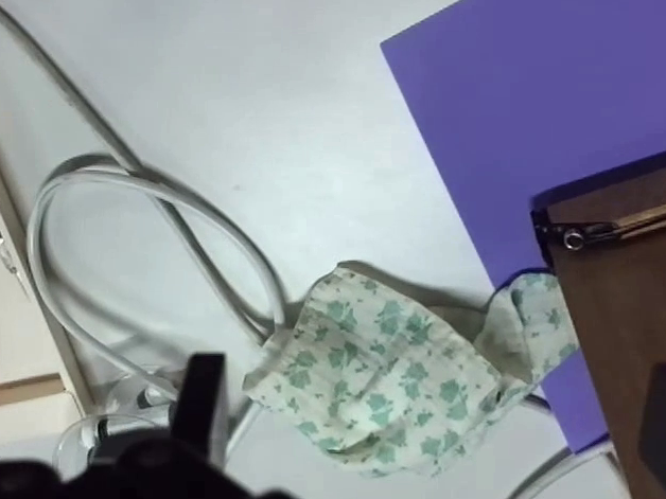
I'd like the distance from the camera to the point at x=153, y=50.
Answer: 19.9 in
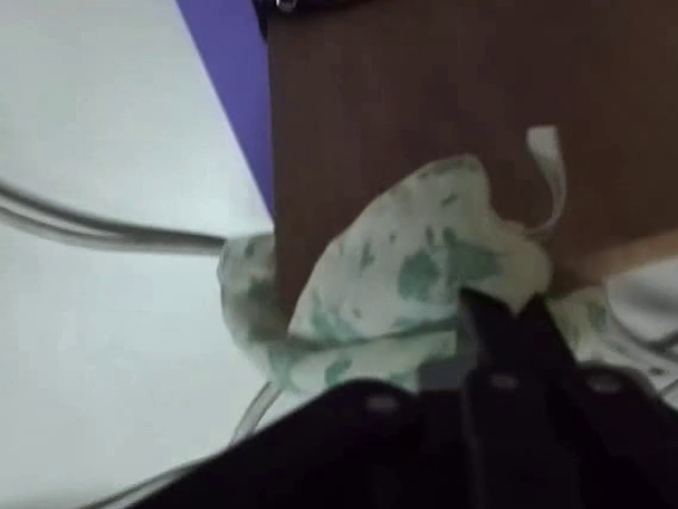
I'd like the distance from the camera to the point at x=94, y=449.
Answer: 21.4 in
